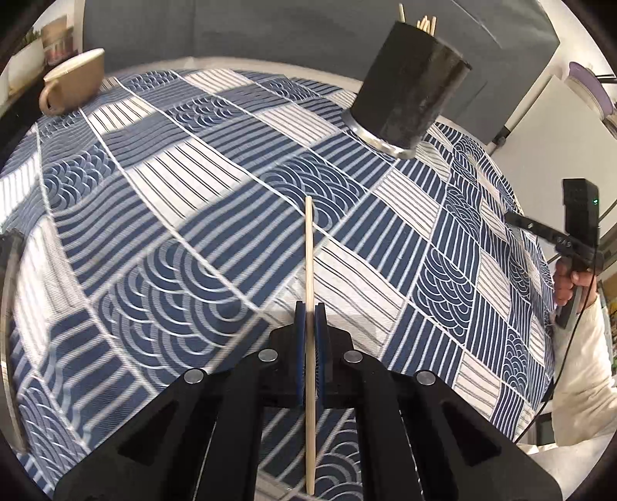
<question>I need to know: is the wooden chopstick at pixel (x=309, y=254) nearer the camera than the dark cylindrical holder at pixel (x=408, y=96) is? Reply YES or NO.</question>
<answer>YES</answer>
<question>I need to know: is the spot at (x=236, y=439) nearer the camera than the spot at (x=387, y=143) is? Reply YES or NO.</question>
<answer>YES</answer>
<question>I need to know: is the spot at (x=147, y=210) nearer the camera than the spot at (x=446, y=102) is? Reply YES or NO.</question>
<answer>YES</answer>
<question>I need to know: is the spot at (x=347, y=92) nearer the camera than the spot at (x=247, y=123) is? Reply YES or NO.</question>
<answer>NO</answer>
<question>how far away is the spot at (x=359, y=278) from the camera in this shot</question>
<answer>160 millimeters</answer>
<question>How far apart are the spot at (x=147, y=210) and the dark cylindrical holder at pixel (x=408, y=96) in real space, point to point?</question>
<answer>275 millimeters</answer>
